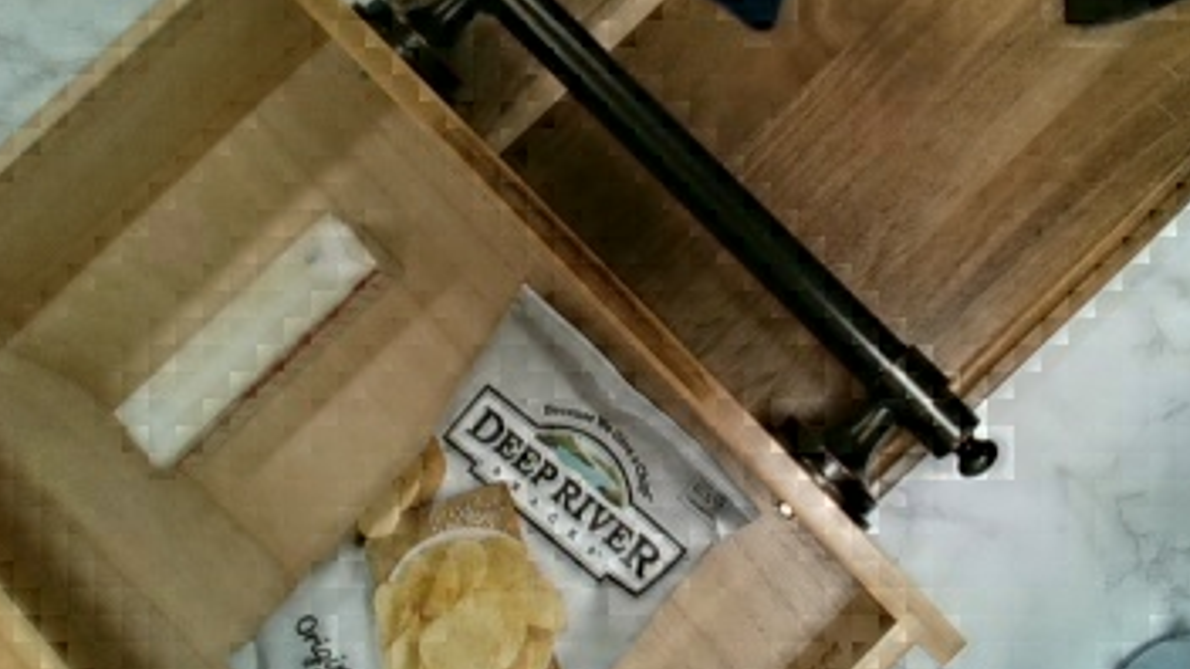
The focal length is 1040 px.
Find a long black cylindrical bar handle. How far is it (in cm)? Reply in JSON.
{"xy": [894, 369], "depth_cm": 37.1}
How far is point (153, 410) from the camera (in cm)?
41.0
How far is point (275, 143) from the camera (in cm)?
45.5
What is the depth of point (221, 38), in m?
0.41
